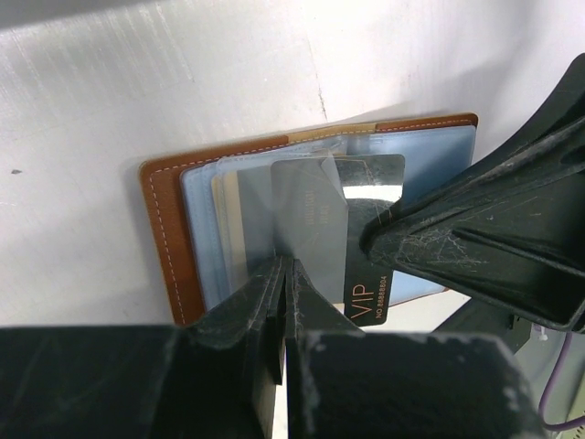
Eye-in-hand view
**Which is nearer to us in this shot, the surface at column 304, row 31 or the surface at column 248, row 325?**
Pretty sure it's the surface at column 248, row 325.

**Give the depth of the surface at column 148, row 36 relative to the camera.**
Looks like 0.105 m.

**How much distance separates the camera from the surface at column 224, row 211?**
I'd say 0.131 m.

